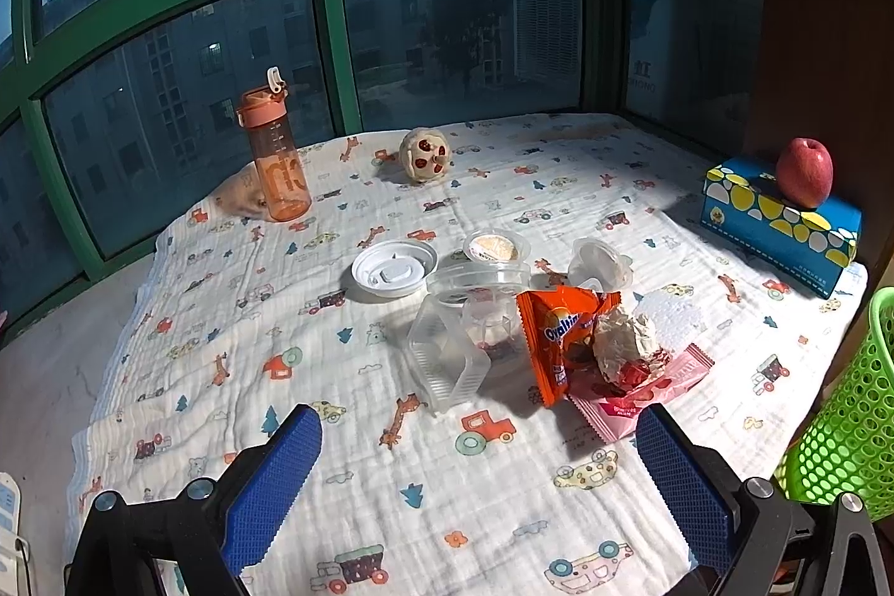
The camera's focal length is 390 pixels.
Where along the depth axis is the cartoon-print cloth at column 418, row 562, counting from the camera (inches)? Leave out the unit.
8.0

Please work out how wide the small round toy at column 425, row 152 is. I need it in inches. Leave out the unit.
3.2

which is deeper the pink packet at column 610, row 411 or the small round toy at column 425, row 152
small round toy

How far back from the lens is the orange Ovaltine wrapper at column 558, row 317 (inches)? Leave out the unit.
9.9

